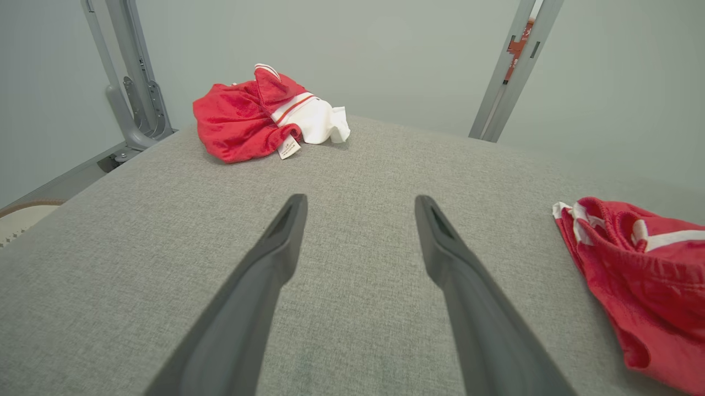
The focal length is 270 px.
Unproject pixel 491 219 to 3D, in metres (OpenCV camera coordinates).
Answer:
(0.136, 0.030, 0.262)

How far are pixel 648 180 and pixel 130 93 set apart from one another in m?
1.23

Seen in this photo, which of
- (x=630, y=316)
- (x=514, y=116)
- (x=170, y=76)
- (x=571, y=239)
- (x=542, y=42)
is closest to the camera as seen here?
(x=630, y=316)

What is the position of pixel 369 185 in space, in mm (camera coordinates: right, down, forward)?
(19, -4, 286)

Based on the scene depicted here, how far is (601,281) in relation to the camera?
200 mm

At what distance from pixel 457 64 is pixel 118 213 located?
0.70 meters

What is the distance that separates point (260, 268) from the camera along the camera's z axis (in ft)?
0.23

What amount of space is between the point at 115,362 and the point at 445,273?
0.633ft

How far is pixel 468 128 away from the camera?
28.59 inches

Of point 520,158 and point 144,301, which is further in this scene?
point 520,158

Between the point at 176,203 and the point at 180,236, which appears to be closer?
the point at 180,236

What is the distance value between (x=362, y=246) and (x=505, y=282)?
11.5 cm

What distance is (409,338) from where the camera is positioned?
0.565 feet

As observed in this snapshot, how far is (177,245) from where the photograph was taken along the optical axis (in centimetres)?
21.0

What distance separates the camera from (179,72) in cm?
79.8

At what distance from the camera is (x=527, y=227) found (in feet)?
0.84

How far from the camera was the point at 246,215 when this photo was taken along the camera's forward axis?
23.9cm

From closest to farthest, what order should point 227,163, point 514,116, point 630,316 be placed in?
1. point 630,316
2. point 227,163
3. point 514,116

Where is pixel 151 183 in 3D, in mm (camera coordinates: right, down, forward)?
(-202, -6, 266)

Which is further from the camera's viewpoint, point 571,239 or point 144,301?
point 571,239

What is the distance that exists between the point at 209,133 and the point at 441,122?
607 mm

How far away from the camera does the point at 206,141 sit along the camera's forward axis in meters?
0.29

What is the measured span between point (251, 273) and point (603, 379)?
0.23 metres
